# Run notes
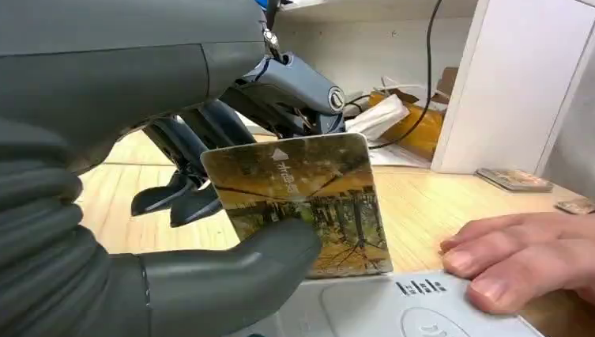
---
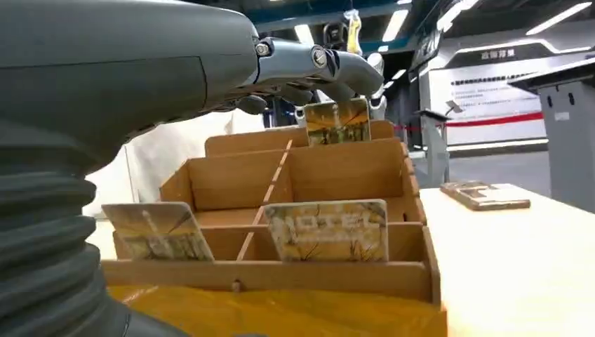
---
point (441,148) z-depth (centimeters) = 329.0
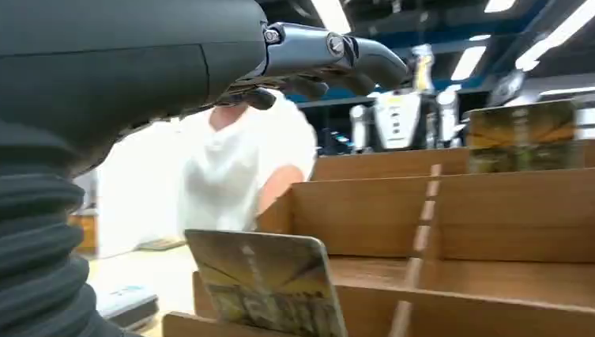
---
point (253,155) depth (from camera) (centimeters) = 91.2
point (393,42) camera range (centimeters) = 406.1
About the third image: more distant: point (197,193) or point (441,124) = point (441,124)
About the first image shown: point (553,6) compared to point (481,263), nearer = point (481,263)
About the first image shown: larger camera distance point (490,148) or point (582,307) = point (490,148)
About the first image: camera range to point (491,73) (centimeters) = 40.4
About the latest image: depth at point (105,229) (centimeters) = 57.8
